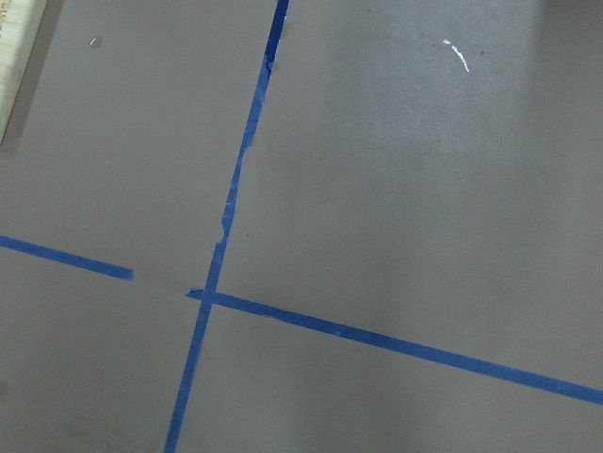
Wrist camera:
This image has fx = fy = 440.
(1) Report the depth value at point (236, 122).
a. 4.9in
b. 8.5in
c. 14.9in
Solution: c.
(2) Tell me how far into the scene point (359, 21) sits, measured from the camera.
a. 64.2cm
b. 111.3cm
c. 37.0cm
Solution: c.
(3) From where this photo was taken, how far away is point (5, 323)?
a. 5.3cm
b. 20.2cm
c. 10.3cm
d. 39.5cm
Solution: d.
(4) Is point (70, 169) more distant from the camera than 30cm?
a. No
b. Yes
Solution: b.
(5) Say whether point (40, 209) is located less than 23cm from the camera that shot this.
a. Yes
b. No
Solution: b.
